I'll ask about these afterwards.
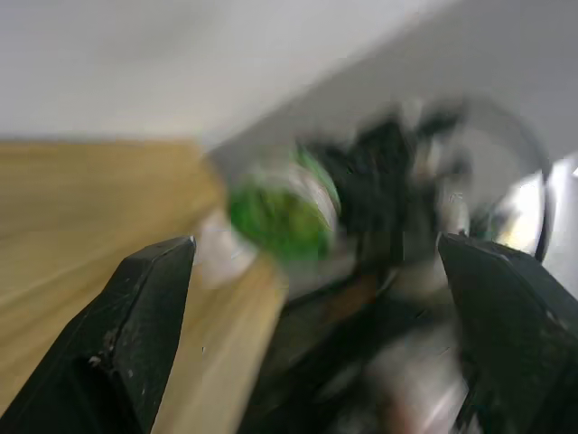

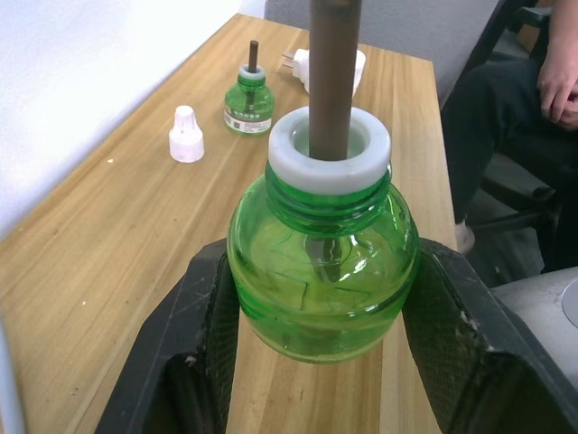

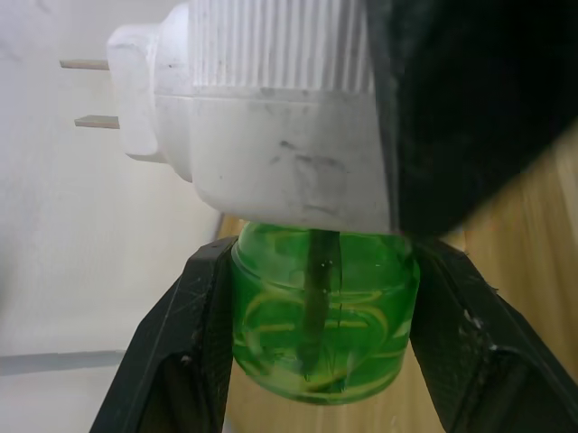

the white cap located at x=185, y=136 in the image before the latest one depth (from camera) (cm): 25
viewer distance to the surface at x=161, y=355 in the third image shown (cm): 6
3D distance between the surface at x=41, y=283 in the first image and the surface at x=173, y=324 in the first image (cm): 16
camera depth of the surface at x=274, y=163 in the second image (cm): 6
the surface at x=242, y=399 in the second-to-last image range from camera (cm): 16
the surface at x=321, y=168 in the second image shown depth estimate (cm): 6
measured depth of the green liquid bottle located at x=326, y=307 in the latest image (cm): 7
